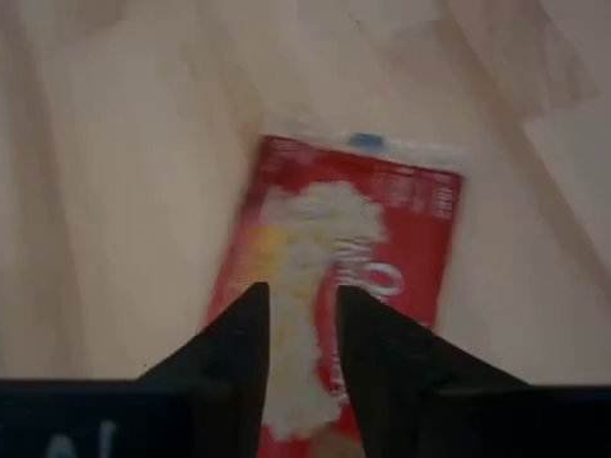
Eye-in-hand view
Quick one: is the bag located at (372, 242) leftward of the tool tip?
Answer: No
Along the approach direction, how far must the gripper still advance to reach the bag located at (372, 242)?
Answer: 9.5 cm
